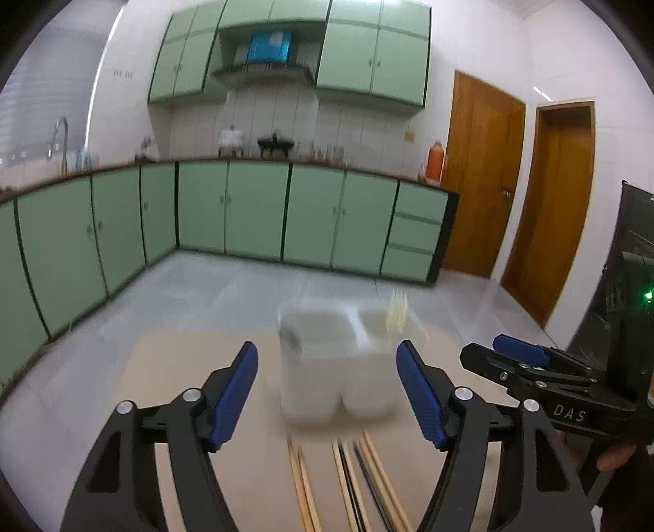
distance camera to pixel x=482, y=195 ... 2016 mm.
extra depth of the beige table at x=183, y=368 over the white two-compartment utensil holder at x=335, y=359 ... 77 mm.
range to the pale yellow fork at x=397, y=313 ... 288 mm.
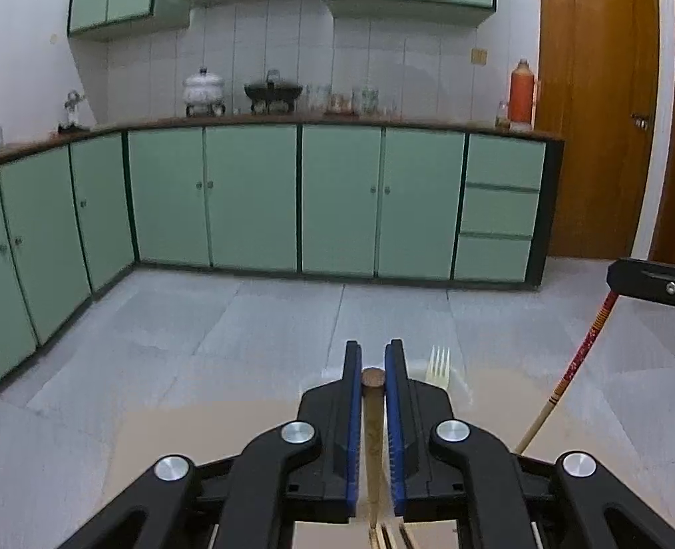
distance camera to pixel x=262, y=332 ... 1595 mm.
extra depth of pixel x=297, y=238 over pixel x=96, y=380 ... 689 mm.
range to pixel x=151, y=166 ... 1857 mm.
